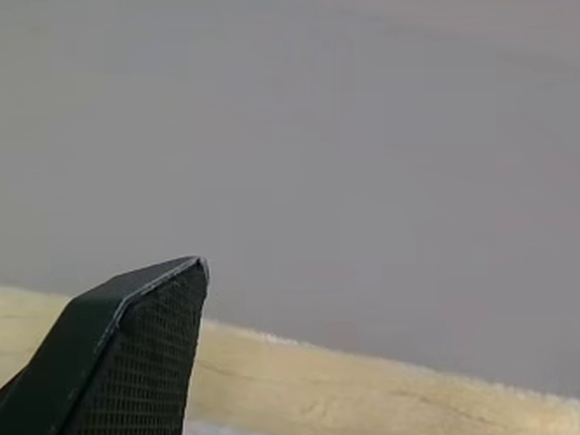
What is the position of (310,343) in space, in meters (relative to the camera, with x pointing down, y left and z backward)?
(0.038, -0.007, -0.207)

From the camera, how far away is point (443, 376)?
0.189 metres

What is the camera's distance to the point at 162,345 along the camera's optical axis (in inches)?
3.41

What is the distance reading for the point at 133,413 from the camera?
76 mm

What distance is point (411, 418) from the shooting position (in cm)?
17.8

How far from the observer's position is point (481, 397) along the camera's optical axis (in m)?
0.182

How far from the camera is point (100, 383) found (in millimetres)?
69

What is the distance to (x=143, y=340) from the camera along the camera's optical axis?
0.080 meters

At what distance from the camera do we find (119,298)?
0.263 ft

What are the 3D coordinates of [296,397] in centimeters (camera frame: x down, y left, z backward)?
(4.9, -0.2, -18.7)

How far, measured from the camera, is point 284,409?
0.184 metres

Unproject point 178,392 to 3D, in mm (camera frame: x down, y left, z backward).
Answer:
(23, 14, -93)
